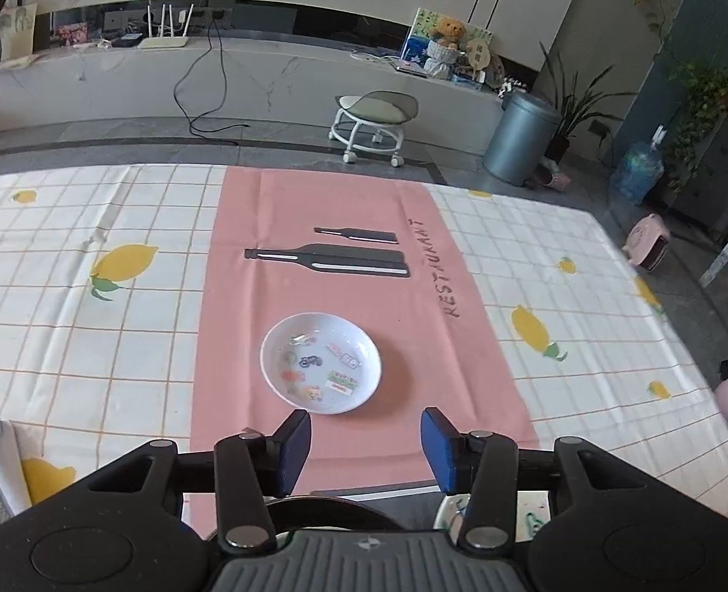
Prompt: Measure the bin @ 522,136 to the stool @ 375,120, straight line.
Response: ~2.2 ft

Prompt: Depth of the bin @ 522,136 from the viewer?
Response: 5.1 ft.

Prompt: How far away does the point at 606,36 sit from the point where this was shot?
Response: I'd estimate 5.3 ft.

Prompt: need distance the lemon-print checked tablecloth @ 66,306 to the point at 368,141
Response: Just about 4.3 ft.

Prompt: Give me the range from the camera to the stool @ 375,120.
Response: Maybe 4.5 ft.

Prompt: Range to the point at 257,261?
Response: The camera is 1.3 ft from the point at 257,261.

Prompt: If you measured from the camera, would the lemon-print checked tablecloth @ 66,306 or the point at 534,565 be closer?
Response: It looks like the point at 534,565 is nearer.

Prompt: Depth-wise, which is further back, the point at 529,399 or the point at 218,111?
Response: the point at 218,111

